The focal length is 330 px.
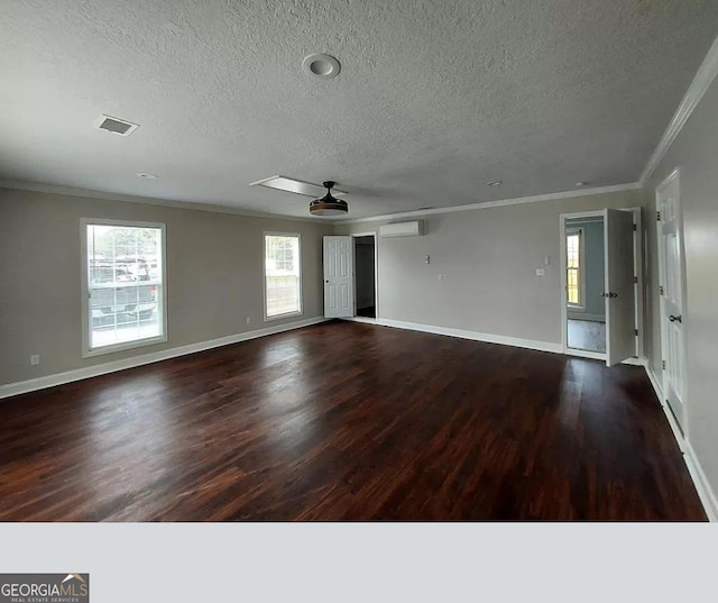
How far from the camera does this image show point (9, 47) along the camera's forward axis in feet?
4.93

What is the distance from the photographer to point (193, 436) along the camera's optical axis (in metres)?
2.71

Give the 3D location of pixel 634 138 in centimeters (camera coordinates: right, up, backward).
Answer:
(224, 132, -271)

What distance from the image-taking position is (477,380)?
389 centimetres

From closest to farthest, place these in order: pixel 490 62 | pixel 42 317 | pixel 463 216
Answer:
pixel 490 62 → pixel 42 317 → pixel 463 216

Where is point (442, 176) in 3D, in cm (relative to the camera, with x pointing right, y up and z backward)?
(98, 145, -389)

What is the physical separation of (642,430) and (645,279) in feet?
7.50

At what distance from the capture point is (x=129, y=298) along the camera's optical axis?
15.3 feet

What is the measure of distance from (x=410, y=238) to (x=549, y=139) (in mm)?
3894

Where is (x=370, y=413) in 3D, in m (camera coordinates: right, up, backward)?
(0.11, -1.03, -3.06)

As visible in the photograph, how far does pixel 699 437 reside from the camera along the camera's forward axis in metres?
2.02

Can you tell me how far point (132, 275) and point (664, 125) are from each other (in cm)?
592

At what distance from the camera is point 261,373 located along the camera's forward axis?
4.27 m

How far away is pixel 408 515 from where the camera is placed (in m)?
1.79

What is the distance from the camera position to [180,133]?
2.50 meters

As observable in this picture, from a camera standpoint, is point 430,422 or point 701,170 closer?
point 701,170

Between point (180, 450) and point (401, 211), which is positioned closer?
point (180, 450)

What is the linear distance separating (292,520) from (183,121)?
2.61 m

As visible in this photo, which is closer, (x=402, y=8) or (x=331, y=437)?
(x=402, y=8)

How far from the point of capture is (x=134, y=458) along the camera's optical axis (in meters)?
2.40

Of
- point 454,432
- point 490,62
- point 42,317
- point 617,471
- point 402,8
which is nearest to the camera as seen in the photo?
point 402,8

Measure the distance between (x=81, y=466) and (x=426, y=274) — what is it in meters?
5.49

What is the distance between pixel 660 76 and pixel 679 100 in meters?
0.41
